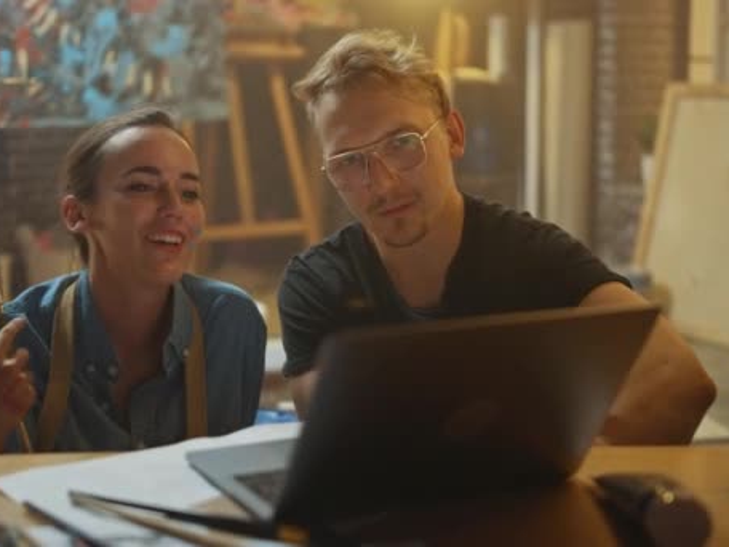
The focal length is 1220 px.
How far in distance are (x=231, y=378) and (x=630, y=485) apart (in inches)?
34.9

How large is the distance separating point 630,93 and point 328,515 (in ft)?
14.5

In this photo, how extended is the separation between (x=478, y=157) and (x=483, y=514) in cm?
489

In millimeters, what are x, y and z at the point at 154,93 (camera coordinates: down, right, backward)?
(-676, -790, -4613)

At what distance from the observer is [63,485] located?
1.15 metres

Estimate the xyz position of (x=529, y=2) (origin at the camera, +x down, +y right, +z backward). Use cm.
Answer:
(-122, 75, -550)

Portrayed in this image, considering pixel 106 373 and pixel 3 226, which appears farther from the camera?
pixel 3 226

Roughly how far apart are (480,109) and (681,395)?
14.8 feet

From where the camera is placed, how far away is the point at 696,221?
4.67 meters

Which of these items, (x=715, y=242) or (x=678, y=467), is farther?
(x=715, y=242)

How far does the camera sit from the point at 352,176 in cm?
165

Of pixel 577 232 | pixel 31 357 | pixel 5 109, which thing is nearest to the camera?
pixel 31 357

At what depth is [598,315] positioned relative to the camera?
1018 mm

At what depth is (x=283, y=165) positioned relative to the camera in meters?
5.82

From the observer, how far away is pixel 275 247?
19.3 ft

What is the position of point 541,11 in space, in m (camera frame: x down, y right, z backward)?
(-1.17, 0.79, -5.44)

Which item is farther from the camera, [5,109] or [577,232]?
[577,232]

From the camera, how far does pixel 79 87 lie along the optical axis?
440cm

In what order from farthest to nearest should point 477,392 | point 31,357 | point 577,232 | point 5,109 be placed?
point 577,232, point 5,109, point 31,357, point 477,392

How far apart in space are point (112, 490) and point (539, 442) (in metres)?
0.40

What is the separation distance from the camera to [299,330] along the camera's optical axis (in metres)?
1.72

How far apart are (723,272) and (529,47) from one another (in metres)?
1.57

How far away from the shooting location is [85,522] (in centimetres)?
105
